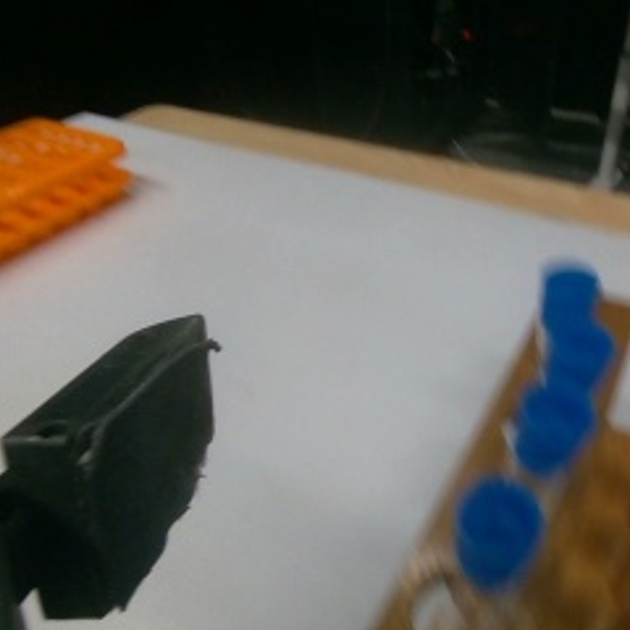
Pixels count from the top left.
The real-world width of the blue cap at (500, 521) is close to 1.5 cm.
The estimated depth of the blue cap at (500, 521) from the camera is 10.6 cm.
